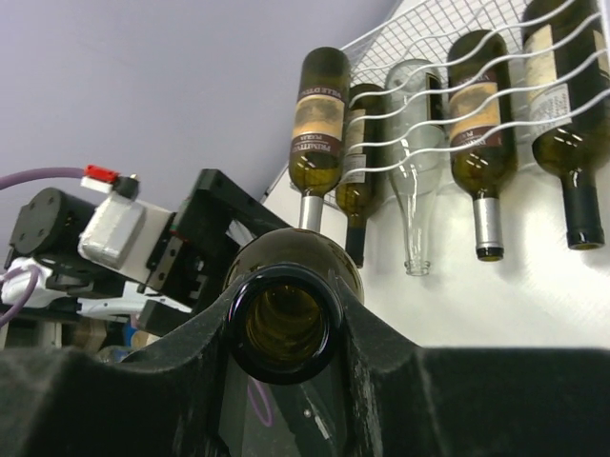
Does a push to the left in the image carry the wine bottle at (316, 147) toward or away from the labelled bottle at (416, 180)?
away from
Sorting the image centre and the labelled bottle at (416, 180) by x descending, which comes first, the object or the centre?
the object
